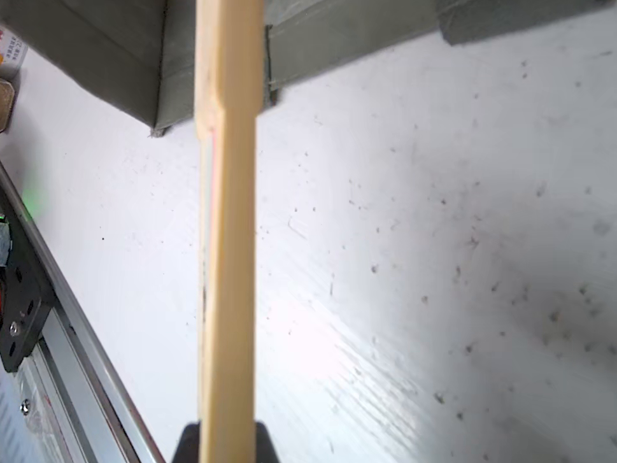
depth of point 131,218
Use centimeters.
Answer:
about 24.6 centimeters
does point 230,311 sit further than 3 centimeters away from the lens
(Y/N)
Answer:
Y
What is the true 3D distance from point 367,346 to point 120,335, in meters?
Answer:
about 0.150 meters
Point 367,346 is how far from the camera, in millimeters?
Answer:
about 163 millimeters
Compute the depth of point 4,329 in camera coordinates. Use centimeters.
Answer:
about 29.7 centimeters
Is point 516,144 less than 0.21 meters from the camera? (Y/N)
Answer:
Y
